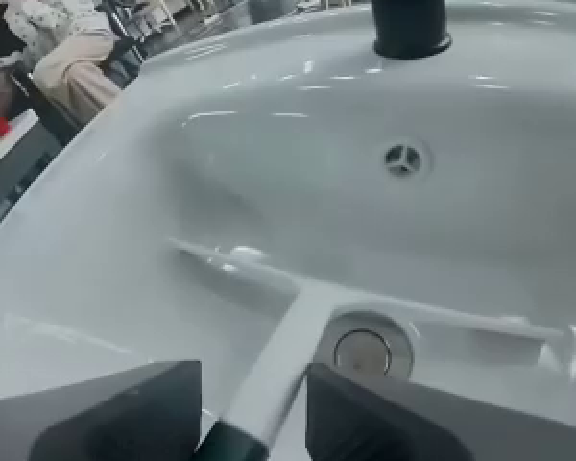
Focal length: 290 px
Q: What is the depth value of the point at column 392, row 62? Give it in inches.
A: Roughly 5.8 in.
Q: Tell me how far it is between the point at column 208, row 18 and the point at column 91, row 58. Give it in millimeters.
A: Roughly 2576 mm.
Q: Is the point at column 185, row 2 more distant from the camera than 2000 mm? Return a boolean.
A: True
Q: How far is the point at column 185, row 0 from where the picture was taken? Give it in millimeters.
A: Roughly 3485 mm.
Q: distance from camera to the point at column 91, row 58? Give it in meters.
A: Roughly 0.897 m.
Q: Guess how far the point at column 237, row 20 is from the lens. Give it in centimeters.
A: Roughly 223.4 cm.
